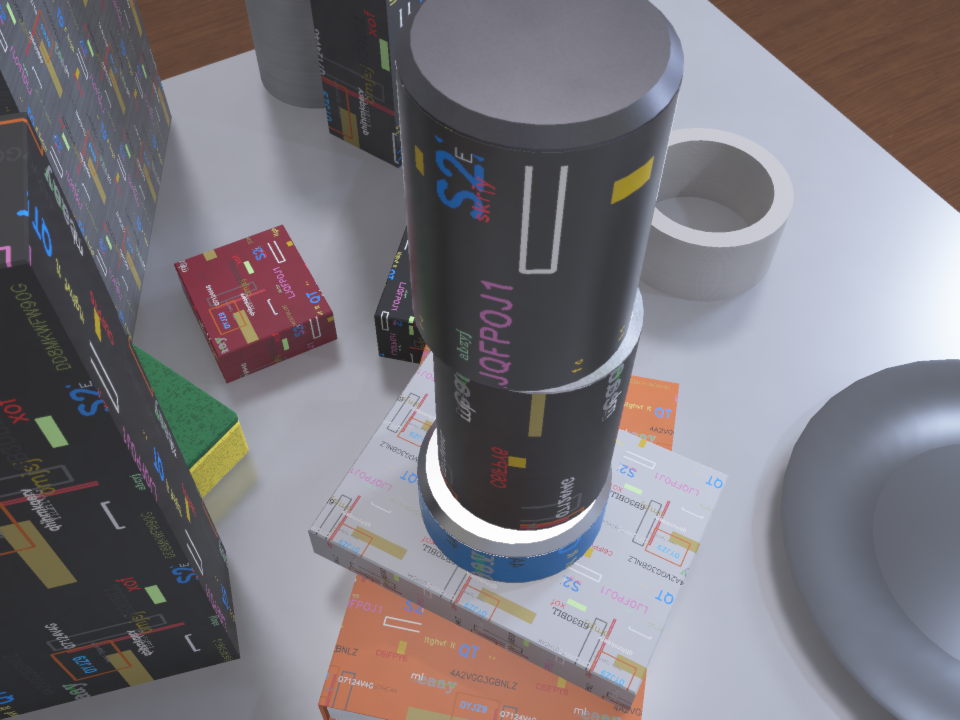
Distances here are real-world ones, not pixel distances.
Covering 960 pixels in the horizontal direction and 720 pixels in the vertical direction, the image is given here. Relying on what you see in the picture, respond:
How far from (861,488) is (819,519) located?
0.034 metres

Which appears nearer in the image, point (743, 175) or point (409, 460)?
point (409, 460)

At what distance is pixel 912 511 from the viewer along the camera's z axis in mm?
515

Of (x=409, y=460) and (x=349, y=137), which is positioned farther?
(x=349, y=137)

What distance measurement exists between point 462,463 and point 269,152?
359mm

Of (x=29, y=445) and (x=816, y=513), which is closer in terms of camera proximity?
(x=29, y=445)

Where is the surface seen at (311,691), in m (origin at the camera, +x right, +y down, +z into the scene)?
(-0.077, 0.152, 0.463)

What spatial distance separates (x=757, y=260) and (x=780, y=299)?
0.114 feet

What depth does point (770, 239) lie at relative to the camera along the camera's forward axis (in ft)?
1.875

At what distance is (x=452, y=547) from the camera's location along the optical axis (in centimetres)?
42.9

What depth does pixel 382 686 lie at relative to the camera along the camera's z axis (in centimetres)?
43.8

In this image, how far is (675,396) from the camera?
1.733ft

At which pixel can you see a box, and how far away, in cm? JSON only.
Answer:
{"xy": [256, 302], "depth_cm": 56.2}

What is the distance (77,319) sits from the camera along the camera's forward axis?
283 millimetres

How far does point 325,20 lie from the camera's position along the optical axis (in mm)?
602

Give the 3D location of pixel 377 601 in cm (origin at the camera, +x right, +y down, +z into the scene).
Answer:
(-4.7, 11.0, 46.1)

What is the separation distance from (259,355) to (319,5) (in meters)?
0.212

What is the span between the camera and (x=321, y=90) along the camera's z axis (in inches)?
26.93
